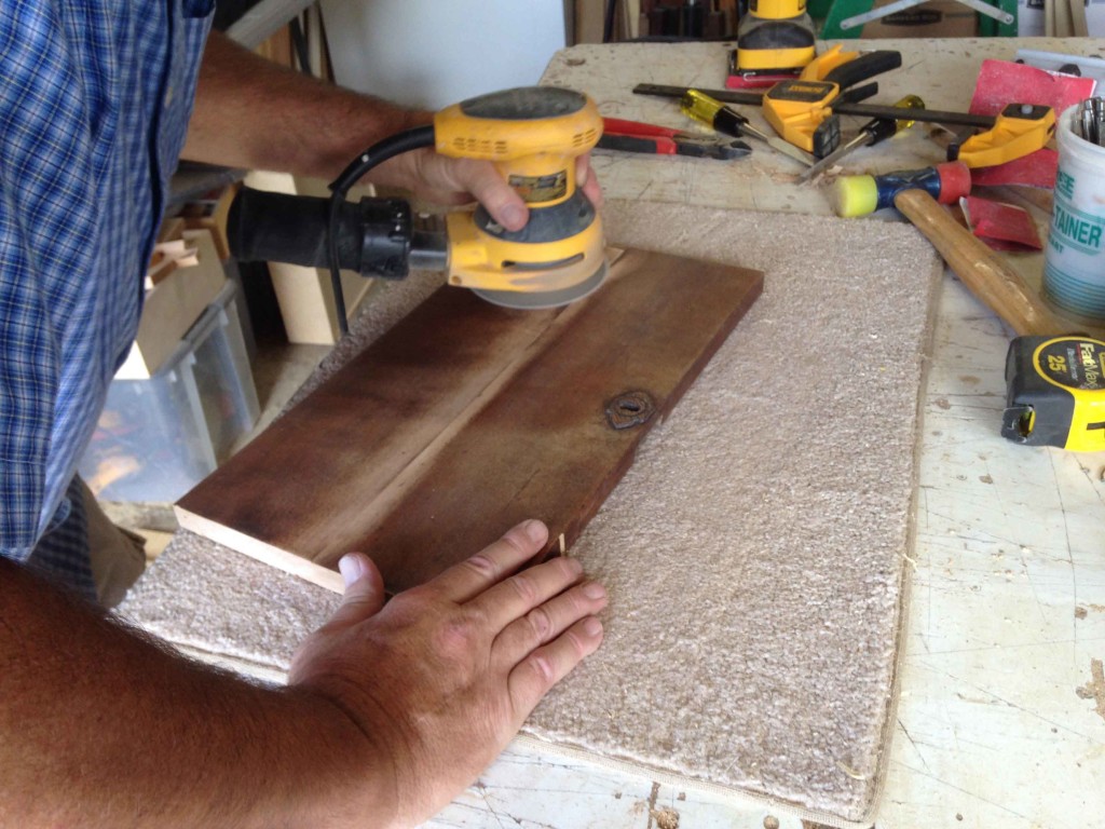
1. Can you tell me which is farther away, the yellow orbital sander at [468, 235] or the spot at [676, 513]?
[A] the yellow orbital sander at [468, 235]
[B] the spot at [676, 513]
[A] the yellow orbital sander at [468, 235]
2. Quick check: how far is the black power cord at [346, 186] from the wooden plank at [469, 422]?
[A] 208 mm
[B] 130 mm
[A] 208 mm
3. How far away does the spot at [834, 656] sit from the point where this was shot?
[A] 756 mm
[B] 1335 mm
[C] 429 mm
[A] 756 mm
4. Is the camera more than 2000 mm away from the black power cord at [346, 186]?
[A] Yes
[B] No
[B] No
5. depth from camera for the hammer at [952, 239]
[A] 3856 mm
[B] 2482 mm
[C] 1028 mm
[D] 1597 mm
[C] 1028 mm
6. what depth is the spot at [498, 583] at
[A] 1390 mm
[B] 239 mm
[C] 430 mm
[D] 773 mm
[D] 773 mm
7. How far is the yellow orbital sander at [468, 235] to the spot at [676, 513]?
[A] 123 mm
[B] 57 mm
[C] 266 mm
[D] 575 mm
[C] 266 mm
